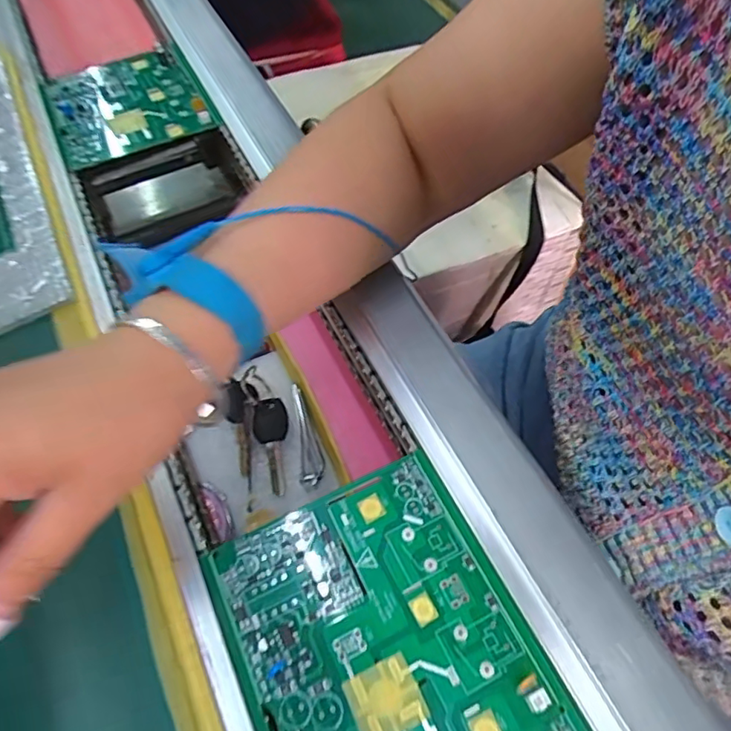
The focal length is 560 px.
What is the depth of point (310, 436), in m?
0.384
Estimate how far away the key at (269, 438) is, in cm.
38.4
